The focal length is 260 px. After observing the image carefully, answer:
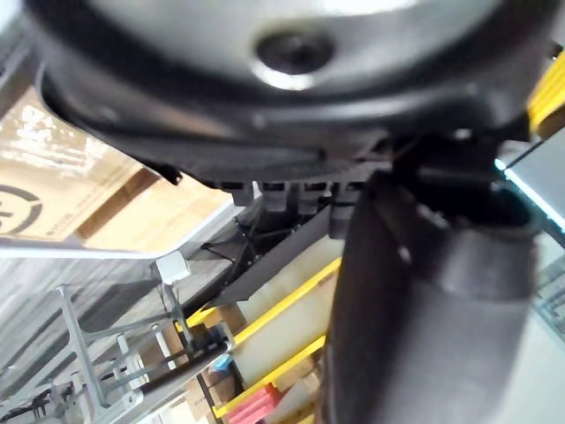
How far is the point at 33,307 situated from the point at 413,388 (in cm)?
178.2

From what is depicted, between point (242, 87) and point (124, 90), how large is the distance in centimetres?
2.0

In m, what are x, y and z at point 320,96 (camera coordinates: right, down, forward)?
(0.005, -0.023, 0.047)

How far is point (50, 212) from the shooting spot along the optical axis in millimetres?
282

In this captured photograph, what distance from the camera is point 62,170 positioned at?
25.6 cm

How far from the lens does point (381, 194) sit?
56 mm

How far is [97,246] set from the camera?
350mm

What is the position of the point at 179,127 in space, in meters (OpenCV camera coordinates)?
(-0.022, -0.019, 0.051)

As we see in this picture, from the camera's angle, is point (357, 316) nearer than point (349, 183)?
Yes

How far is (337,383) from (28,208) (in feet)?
1.142

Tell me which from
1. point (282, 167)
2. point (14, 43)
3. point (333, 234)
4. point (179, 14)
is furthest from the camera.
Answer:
point (14, 43)

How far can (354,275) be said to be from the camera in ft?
0.205

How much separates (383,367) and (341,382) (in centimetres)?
1.9

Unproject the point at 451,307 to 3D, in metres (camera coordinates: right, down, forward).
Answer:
(0.027, 0.014, 0.045)

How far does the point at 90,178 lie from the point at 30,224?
0.267 ft

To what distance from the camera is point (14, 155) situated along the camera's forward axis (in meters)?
0.222

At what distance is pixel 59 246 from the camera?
12.88 inches

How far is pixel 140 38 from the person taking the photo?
0.140 feet

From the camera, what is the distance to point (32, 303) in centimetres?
122.5

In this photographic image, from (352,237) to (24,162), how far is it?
1.016 ft

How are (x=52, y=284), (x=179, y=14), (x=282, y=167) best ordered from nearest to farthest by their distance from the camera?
(x=179, y=14) → (x=282, y=167) → (x=52, y=284)

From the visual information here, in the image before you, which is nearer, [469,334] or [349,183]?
[469,334]

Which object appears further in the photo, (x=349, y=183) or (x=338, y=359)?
(x=349, y=183)
